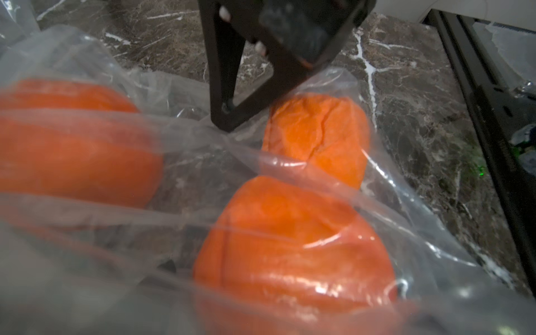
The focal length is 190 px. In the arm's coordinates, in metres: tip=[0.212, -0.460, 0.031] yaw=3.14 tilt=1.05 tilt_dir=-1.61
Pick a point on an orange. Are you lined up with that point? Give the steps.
Orange: at (66, 164)
Going straight down, the gripper lands at: (263, 276)
Error right in the image: about -0.095 m
Error up in the image: about 0.039 m
Image right, in the arm's axes = (cos(yaw), sin(yaw)) = (cos(3.14), sin(3.14)) = (-1.000, 0.002)
Image up, in the arm's axes = (-sin(yaw), cos(yaw)) = (-0.002, -1.000)
Move = error right * image right + error up * image up = -0.095 * (-1.000, 0.002) + 0.039 * (-0.002, -1.000) = (0.095, -0.039) m
Goal = tip + move = (0.212, -0.460) + (0.095, -0.039) = (0.307, -0.499) m
Length of the move = sqrt(0.095^2 + (-0.039)^2) = 0.103 m
Lined up (within 0.02 m)? 0.103 >= 0.02, so no
